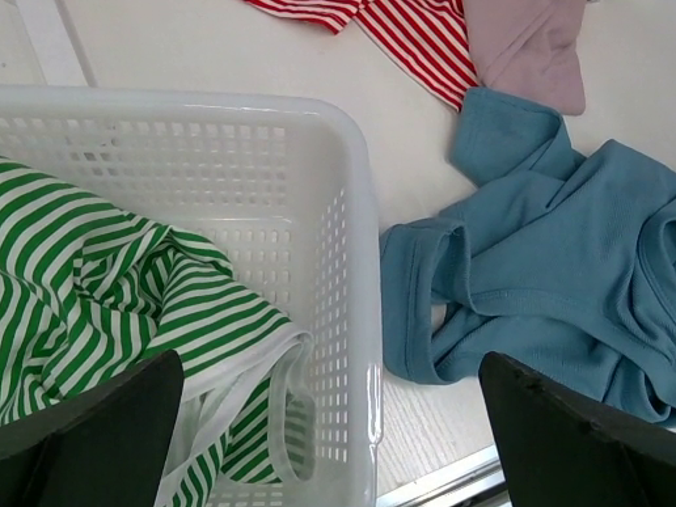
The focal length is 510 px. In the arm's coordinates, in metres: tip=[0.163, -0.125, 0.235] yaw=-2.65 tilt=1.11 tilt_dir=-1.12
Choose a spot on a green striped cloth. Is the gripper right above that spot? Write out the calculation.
Green striped cloth: at (53, 283)
Where the gripper would land: (316, 399)
Offset right in the image ≈ -0.134 m
Offset up in the image ≈ 0.049 m
Image right, in the arm's axes = (cos(yaw), sin(yaw)) = (cos(-2.65), sin(-2.65)) = (-0.882, -0.472)
Image up, in the arm's axes = (-sin(yaw), cos(yaw)) = (0.472, -0.882)
Move = offset right × image right + offset up × image up = -0.134 × (-0.882, -0.472) + 0.049 × (0.472, -0.882) = (0.141, 0.020) m
New position = tip + move = (0.163, -0.125) + (0.141, 0.020) = (0.304, -0.105) m
Length of the move = √(0.141² + 0.020²) = 0.142 m
Lined up (within 0.02 m)? 0.142 ≥ 0.02, so no
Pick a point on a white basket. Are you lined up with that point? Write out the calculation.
White basket: at (359, 244)
Where the gripper would land: (316, 399)
Offset right in the image ≈ 0.021 m
Offset up in the image ≈ 0.084 m
Image right, in the arm's axes = (cos(yaw), sin(yaw)) = (cos(-2.65), sin(-2.65)) = (-0.882, -0.472)
Image up, in the arm's axes = (-sin(yaw), cos(yaw)) = (0.472, -0.882)
Move = offset right × image right + offset up × image up = 0.021 × (-0.882, -0.472) + 0.084 × (0.472, -0.882) = (0.021, -0.084) m
New position = tip + move = (0.163, -0.125) + (0.021, -0.084) = (0.184, -0.209) m
Length of the move = √(0.021² + (-0.084)²) = 0.087 m
Lined up (within 0.02 m)? 0.087 ≥ 0.02, so no
